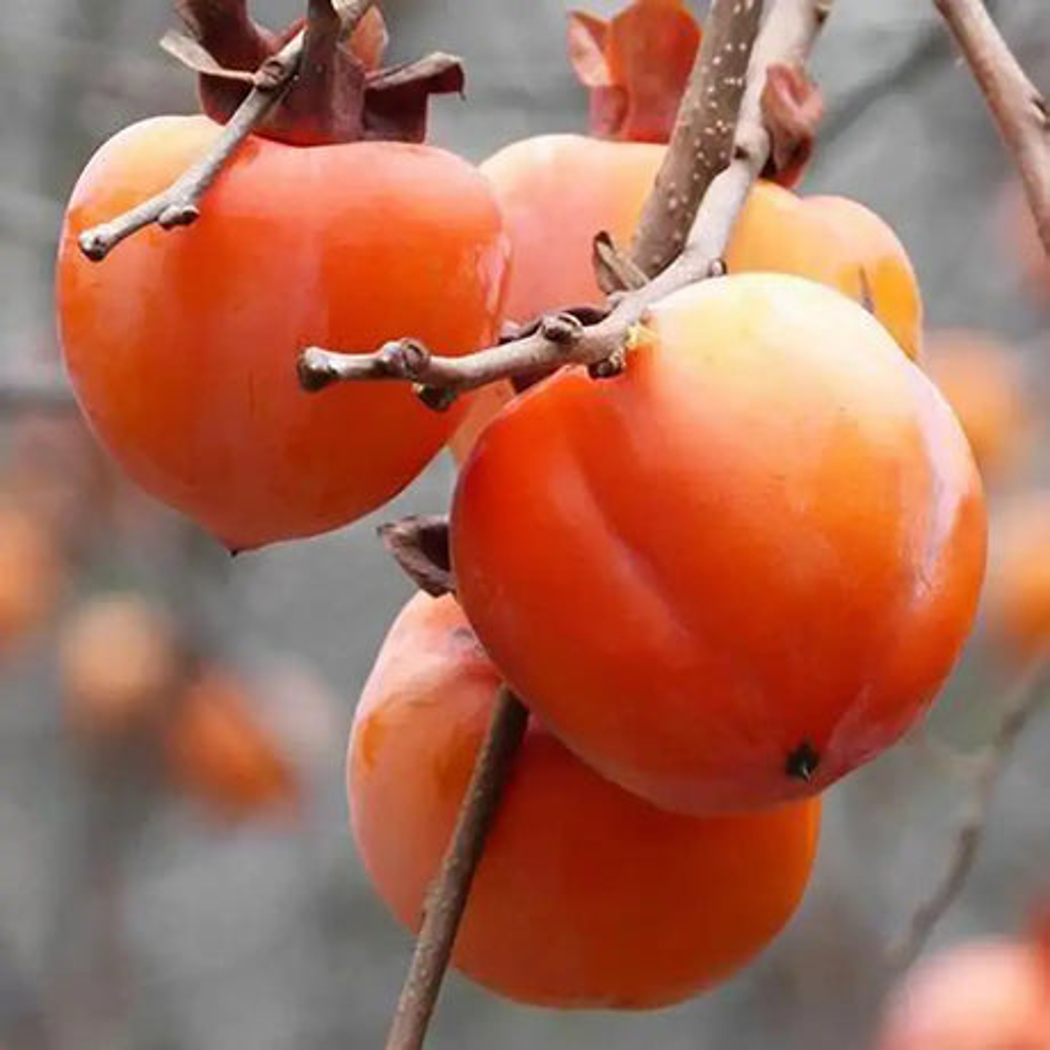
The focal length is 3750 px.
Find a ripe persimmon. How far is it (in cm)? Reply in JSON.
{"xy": [727, 548], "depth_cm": 53.9}
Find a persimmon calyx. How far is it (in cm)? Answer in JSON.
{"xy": [790, 122], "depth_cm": 65.7}
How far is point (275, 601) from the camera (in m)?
2.215
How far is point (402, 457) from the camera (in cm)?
57.3
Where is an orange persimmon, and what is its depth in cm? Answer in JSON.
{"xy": [277, 300], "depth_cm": 56.0}
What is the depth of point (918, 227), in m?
2.093
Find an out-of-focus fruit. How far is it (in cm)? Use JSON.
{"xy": [227, 749], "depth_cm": 156.4}
